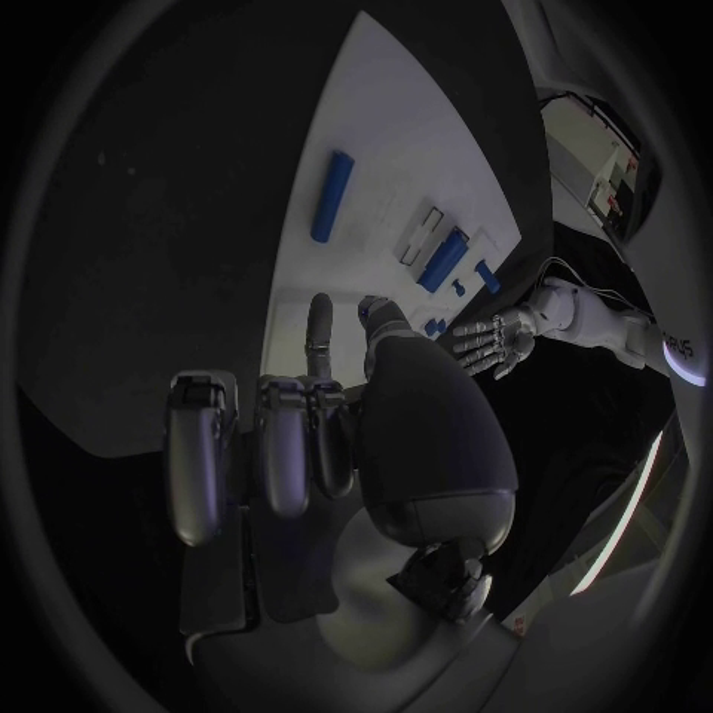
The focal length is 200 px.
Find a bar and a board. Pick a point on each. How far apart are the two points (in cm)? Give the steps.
Bar: pixel (331, 198), depth ≈ 11.8 cm
Board: pixel (386, 134), depth ≈ 10.6 cm
Offset across the image ≈ 5.6 cm
Depth offset = 11.8 − 10.6 = 1.2 cm
Straight-line distance = √(offset across the image² + depth offset²) = √(5.6² + 1.2²) = 5.7 cm
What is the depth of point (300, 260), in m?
0.165
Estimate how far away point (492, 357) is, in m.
0.366
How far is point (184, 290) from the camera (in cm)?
13.4
